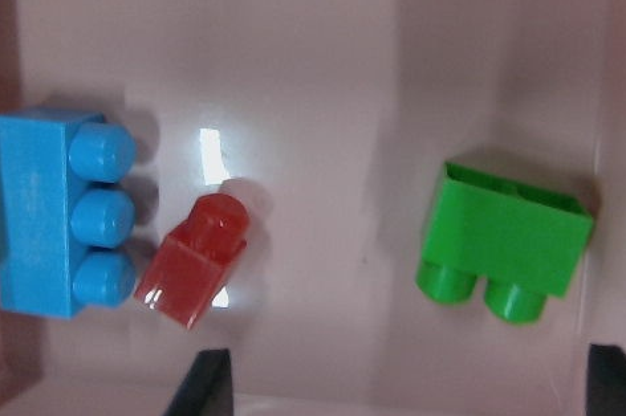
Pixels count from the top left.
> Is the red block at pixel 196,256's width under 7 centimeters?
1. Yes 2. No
1. Yes
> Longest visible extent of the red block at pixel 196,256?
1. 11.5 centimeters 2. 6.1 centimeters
2. 6.1 centimeters
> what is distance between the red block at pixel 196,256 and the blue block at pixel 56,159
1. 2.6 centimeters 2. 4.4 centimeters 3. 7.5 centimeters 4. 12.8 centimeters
3. 7.5 centimeters
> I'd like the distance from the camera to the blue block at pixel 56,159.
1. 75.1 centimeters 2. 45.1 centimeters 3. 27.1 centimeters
3. 27.1 centimeters
